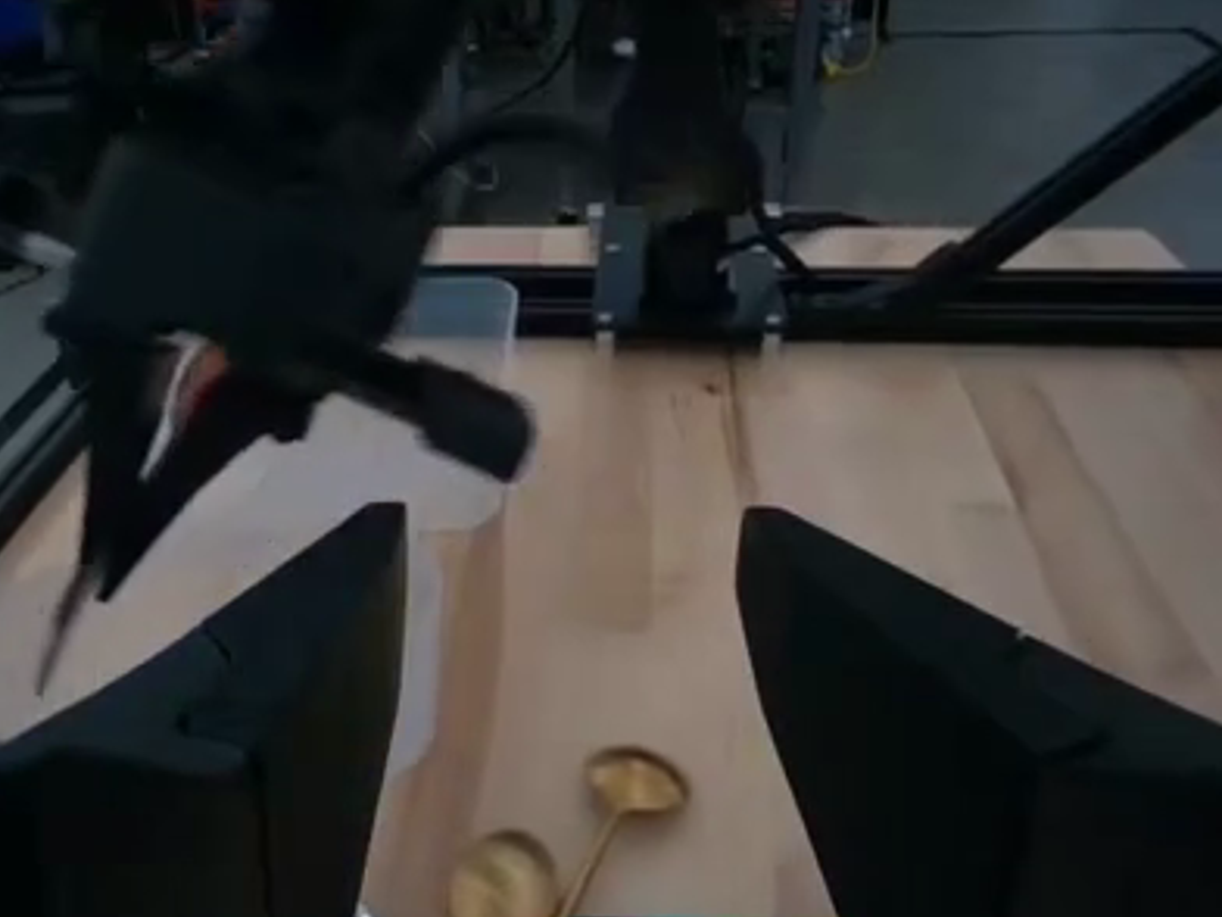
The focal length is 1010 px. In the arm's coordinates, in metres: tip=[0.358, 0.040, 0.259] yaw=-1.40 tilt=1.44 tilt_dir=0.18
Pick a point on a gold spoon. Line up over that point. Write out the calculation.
Gold spoon: at (503, 881)
Where the gripper would land: below the image
Error right in the image: about -0.023 m
Error up in the image: about 0.138 m
Image right, in the arm's axes = (cos(yaw), sin(yaw)) = (cos(-1.40), sin(-1.40)) = (0.170, -0.985)
Image up, in the arm's axes = (-sin(yaw), cos(yaw)) = (0.985, 0.170)
Move = error right * image right + error up * image up = -0.023 * (0.170, -0.985) + 0.138 * (0.985, 0.170) = (0.132, 0.046) m
Goal = tip + move = (0.358, 0.040) + (0.132, 0.046) = (0.490, 0.086) m
Distance to move = sqrt(0.132^2 + 0.046^2) = 0.140 m
Lined up already (within 0.02 m)? 0.140 >= 0.02, so no
